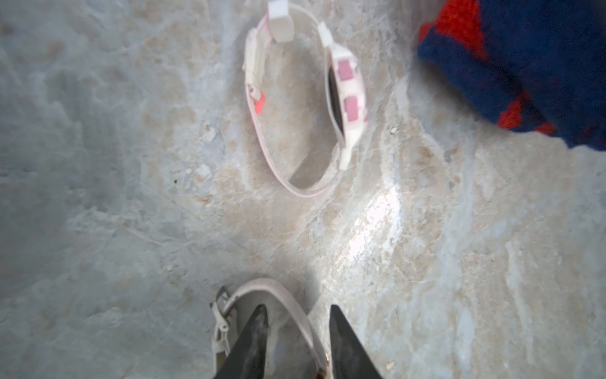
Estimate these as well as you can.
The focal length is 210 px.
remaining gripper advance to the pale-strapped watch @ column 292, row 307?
0.2in.
